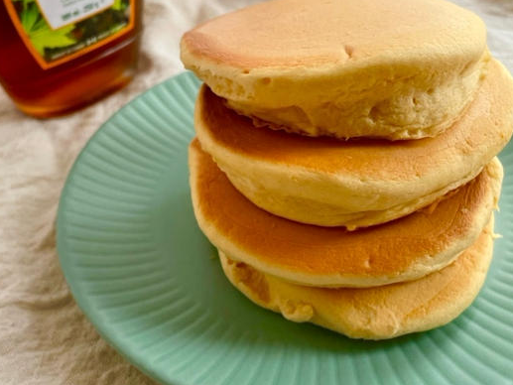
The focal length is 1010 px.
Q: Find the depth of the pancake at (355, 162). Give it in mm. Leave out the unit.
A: 286
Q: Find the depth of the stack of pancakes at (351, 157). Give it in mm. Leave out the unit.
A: 287
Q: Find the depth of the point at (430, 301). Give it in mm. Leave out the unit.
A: 299
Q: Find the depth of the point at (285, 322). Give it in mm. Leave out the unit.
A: 309
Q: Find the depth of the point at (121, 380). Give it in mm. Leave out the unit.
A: 308
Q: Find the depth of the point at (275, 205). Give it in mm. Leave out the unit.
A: 301
